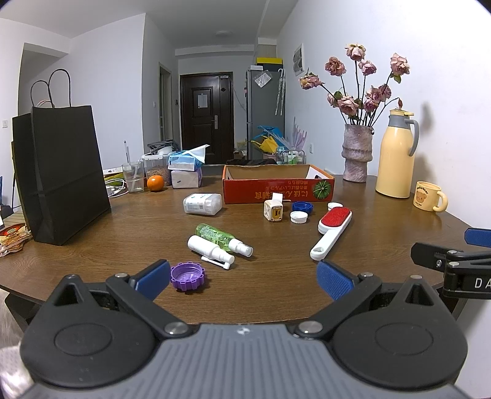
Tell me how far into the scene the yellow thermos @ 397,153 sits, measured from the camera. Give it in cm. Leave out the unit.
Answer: 64.7
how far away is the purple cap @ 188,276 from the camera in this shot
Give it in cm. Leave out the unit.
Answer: 33.0
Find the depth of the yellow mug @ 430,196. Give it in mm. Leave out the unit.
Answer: 554
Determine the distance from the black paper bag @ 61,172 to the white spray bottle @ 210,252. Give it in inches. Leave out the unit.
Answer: 16.3
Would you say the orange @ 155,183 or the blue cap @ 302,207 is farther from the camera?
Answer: orange
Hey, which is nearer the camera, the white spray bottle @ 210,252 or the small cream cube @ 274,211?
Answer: white spray bottle
